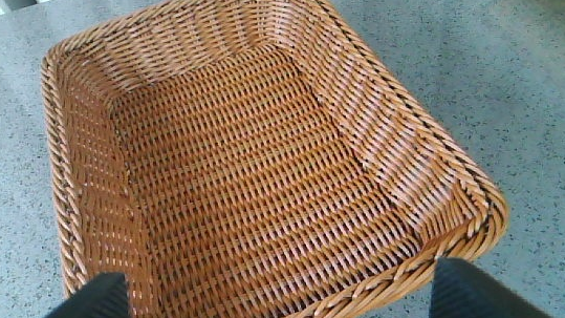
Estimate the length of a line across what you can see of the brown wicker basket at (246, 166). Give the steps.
Actual size ≈ 23.8 cm
Edge pixels: (61, 244), (410, 94)
Size in the image = √((410 - 61)² + (244 - 94)²) = 380 px
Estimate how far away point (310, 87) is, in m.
0.446
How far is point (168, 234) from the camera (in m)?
0.365
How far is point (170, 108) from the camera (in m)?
0.451
